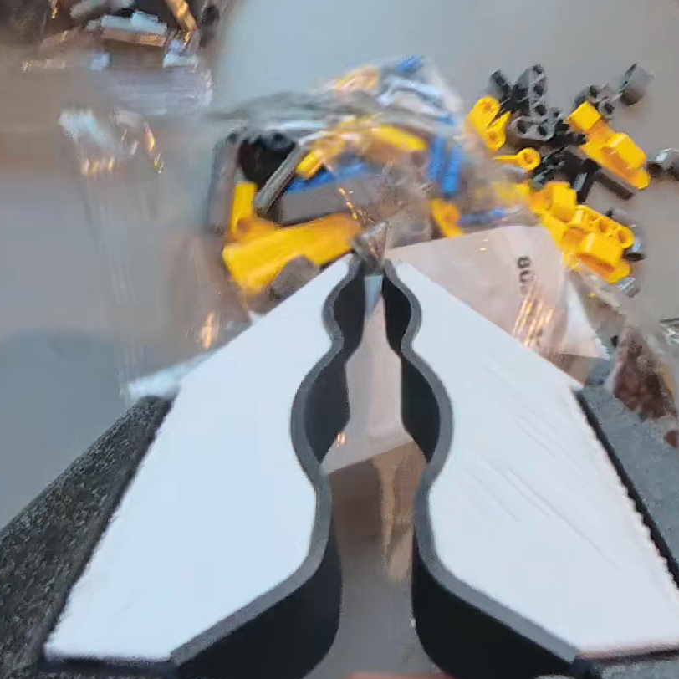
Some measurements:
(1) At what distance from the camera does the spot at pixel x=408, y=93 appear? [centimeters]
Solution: 20.4cm.
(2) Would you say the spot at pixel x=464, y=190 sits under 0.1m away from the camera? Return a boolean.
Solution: False
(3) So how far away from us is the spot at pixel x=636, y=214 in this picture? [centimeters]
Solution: 24.2cm.
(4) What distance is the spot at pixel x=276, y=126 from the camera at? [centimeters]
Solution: 19.9cm.
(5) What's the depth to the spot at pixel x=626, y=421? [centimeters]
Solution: 9.0cm.
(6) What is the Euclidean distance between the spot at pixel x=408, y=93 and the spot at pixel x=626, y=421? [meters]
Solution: 0.144m.
